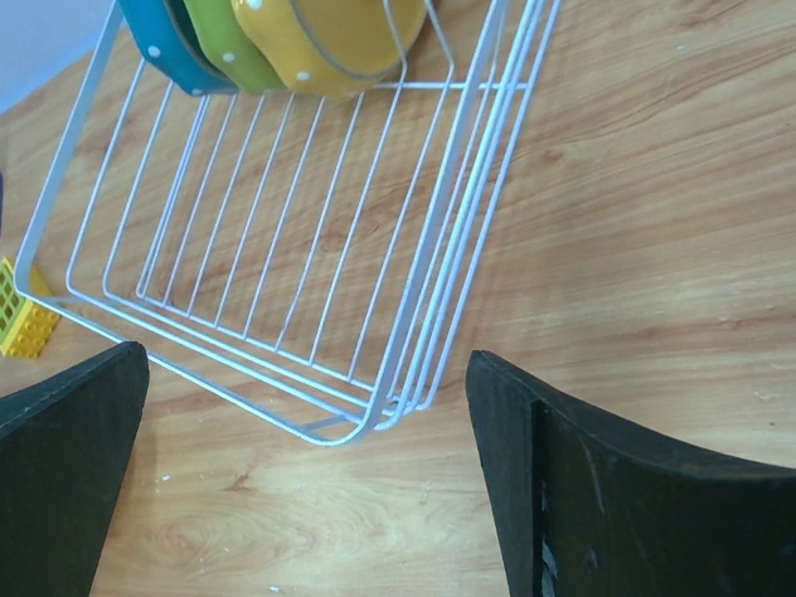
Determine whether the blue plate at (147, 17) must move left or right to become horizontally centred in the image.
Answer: right
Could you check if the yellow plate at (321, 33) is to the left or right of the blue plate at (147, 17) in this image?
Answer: right
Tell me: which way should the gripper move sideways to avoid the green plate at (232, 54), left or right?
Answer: right
